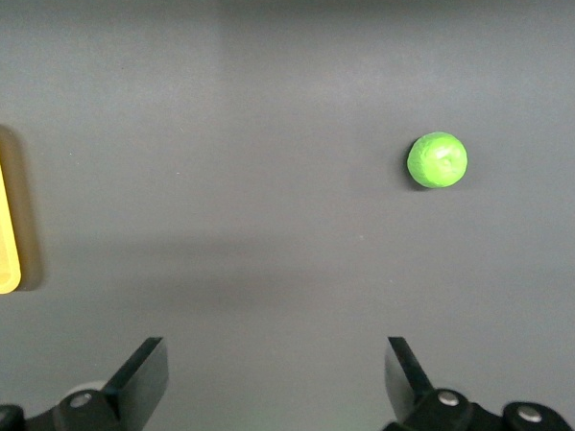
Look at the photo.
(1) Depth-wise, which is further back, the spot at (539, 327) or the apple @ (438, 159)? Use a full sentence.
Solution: For the spot at (539, 327) versus the apple @ (438, 159), the deeper object is the spot at (539, 327).
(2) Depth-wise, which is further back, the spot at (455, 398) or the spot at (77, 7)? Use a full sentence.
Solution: For the spot at (455, 398) versus the spot at (77, 7), the deeper object is the spot at (77, 7).
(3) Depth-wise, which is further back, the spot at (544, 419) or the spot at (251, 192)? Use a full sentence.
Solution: For the spot at (544, 419) versus the spot at (251, 192), the deeper object is the spot at (251, 192).
